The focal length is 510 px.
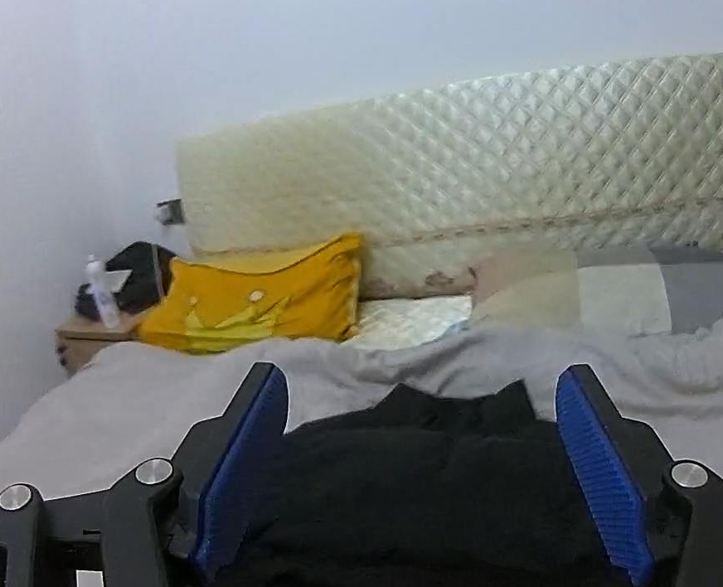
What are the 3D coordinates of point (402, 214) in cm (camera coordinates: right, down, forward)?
(10.1, -19.5, 124.4)

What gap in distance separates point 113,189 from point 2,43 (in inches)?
27.25

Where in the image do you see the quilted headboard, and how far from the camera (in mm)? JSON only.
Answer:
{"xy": [502, 158], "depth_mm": 1115}

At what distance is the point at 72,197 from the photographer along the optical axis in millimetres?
1562

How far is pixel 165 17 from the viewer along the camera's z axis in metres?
1.355

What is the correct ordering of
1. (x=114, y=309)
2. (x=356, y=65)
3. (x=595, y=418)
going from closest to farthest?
(x=595, y=418), (x=356, y=65), (x=114, y=309)

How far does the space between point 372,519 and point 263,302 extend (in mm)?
817

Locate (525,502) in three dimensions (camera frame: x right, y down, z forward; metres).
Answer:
(0.153, 0.207, 0.449)

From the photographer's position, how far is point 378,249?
129.3cm

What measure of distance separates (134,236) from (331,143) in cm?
92.3

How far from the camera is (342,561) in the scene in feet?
1.442

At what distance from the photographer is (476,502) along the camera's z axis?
464 mm

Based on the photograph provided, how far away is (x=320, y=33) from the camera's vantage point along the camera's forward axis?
1.219 m

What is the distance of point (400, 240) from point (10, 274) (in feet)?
3.984

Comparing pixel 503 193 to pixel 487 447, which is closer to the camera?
pixel 487 447

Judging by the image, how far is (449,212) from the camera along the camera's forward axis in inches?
47.34

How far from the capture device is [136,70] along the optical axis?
146.6cm

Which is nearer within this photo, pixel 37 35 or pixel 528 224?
pixel 528 224
